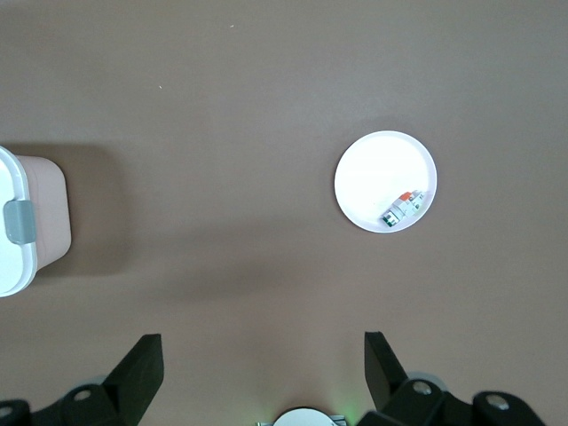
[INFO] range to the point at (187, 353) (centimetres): 69.6
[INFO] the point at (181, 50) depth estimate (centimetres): 60.6
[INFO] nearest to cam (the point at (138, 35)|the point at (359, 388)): point at (138, 35)
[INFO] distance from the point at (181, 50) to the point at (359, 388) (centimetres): 73.8
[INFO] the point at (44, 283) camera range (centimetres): 67.9
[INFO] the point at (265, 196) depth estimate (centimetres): 64.4
